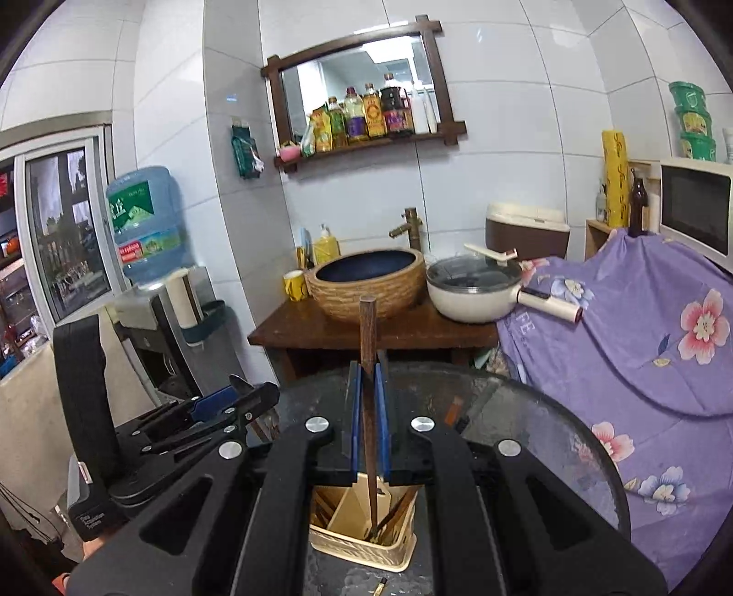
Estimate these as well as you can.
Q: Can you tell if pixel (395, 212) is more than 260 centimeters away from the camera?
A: No.
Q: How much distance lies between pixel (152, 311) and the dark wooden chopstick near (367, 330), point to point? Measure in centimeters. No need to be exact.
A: 88 centimeters.
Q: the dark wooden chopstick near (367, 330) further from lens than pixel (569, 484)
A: No.
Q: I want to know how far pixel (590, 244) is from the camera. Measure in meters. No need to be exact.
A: 0.88 meters.
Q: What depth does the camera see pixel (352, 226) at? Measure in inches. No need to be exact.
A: 46 inches.
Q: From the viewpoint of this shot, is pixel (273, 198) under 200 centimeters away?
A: Yes.
